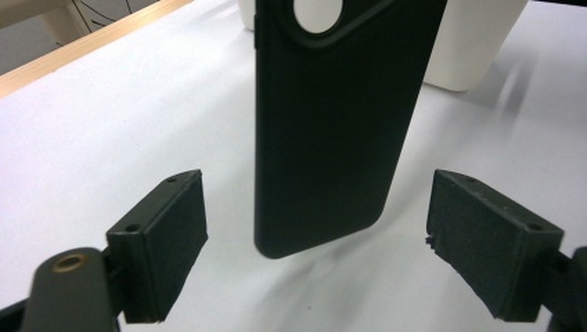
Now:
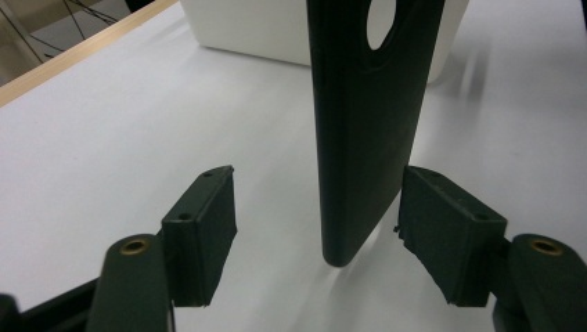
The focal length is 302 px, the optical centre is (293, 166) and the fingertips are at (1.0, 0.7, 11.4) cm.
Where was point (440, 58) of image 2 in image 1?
[482, 66]
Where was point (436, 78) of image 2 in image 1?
[475, 85]
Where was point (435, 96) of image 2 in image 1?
[471, 104]
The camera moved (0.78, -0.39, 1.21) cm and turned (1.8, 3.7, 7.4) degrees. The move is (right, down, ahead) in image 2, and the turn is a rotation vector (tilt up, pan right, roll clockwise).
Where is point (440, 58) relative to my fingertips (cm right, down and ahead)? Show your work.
Same point in image 1: (482, 66)
Lens distortion: small
Corrected for the turn = (482, 66) rotated by (-1.8, -3.7, -7.4) degrees = (441, 59)
Disparity in x = 441 - 440 = 1 px, too small to triangulate
Depth by eye ~ 24.2 cm
Right of the camera = (x - centre x) * depth / focal length = (440 - 293) * 24.2 / 302 = 11.8 cm
Down from the camera = (y - centre y) * depth / focal length = (58 - 166) * 24.2 / 302 = -8.7 cm
From the fingertips = (right, down, depth) - fingertips = (11.8, -8.7, 24.2) - (1.0, 0.7, 11.4) = (10.8, -9.4, 12.8) cm
Would closing now pinch that exact spot? no
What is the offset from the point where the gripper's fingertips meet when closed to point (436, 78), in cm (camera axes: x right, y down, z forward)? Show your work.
Same point in image 1: (475, 85)
Lens distortion: small
Corrected for the turn = (475, 85) rotated by (-1.8, -3.7, -7.4) degrees = (437, 77)
Disparity in x = 437 - 436 = 1 px, too small to triangulate
Depth by eye ~ 25.7 cm
Right of the camera ~ 12.3 cm
Down from the camera ~ -7.6 cm
From the fingertips = (right, down, depth) - fingertips = (12.3, -7.6, 25.7) - (1.0, 0.7, 11.4) = (11.3, -8.3, 14.3) cm
Would closing now pinch that exact spot? no
